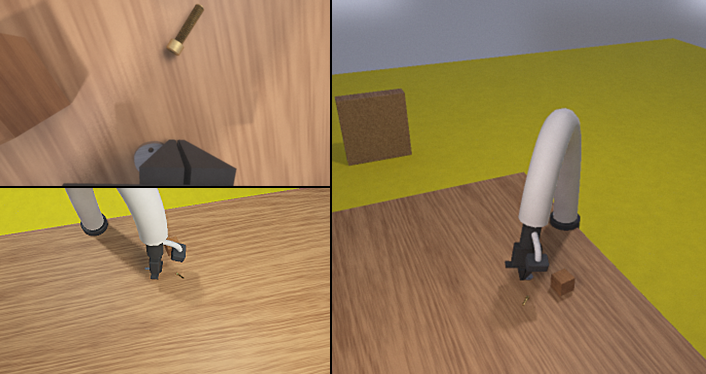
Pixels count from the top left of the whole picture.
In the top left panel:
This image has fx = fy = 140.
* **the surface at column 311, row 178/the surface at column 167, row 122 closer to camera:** the surface at column 167, row 122
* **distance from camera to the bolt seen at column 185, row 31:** 3.2 in
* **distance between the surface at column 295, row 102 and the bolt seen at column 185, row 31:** 4.1 in
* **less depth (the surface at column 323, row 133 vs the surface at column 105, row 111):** the surface at column 105, row 111
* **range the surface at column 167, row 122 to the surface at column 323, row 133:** 5.4 in
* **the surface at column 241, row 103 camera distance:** 4.1 in
